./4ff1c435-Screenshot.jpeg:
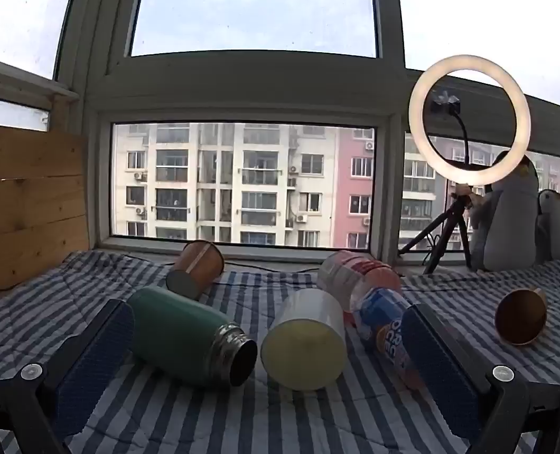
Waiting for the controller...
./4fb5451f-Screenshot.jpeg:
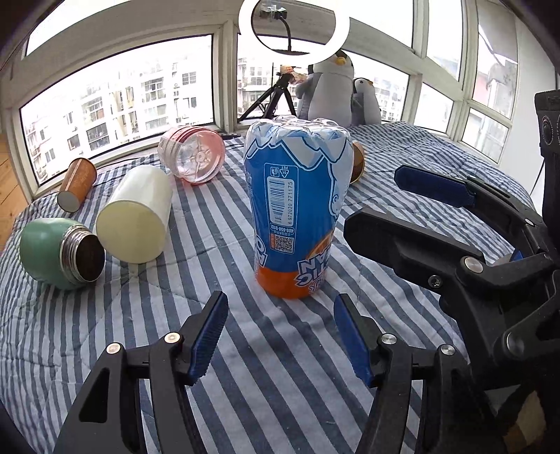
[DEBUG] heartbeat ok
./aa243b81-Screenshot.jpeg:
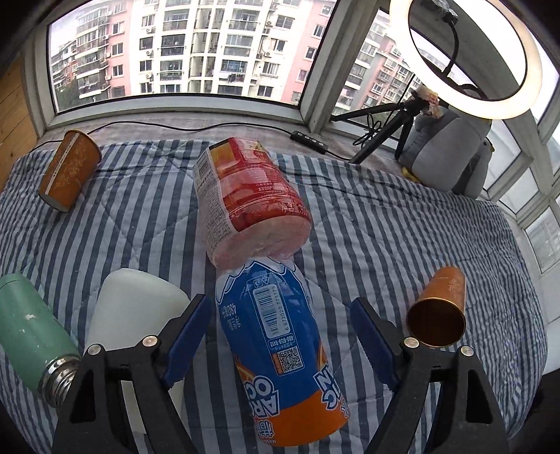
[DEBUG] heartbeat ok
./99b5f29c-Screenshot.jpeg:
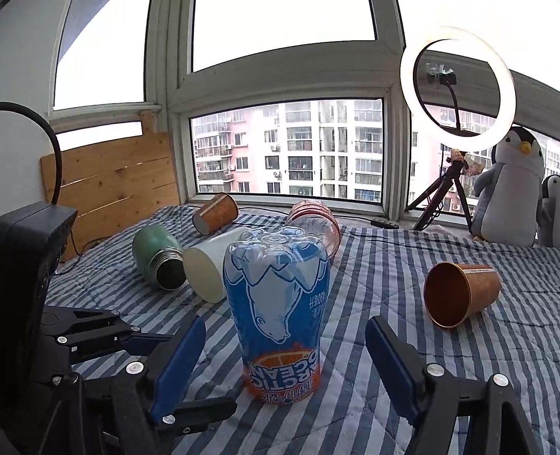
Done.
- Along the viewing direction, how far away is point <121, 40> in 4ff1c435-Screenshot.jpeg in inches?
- about 24.7 inches
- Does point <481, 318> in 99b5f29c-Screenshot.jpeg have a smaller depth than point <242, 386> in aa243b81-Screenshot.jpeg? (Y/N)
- N
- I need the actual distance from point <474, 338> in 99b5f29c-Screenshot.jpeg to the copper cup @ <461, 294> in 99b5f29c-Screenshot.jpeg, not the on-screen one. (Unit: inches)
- about 2.4 inches
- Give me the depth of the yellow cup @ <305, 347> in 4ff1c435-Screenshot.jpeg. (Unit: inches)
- about 10.7 inches
